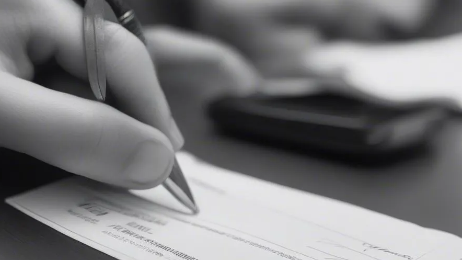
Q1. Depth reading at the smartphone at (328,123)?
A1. 16.5 inches

